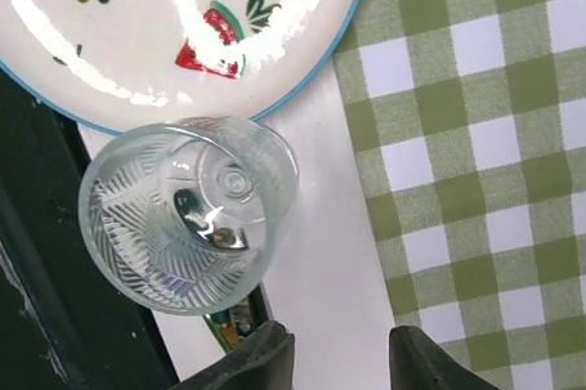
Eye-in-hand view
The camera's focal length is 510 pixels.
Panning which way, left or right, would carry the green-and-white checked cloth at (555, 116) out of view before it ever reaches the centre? Left.
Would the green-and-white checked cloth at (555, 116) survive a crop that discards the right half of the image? No.
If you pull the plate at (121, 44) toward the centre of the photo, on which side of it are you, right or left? Right.
